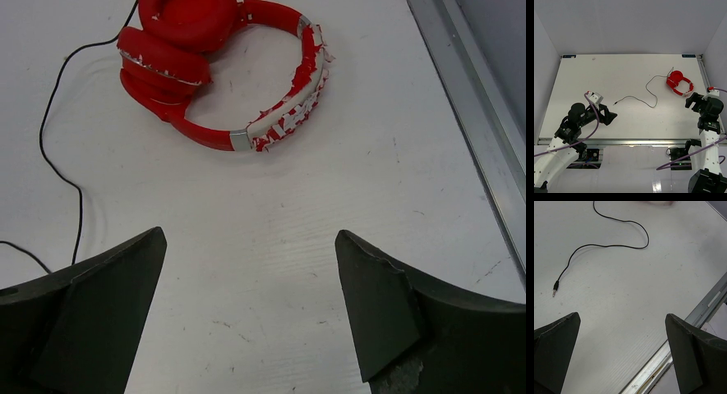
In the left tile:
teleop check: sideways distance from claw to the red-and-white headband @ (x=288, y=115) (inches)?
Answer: Right: 1.0 in
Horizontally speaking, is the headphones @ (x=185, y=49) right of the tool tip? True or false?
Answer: False
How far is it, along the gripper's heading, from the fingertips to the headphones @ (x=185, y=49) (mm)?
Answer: ~215 mm
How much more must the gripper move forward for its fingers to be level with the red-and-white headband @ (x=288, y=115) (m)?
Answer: ~0.143 m
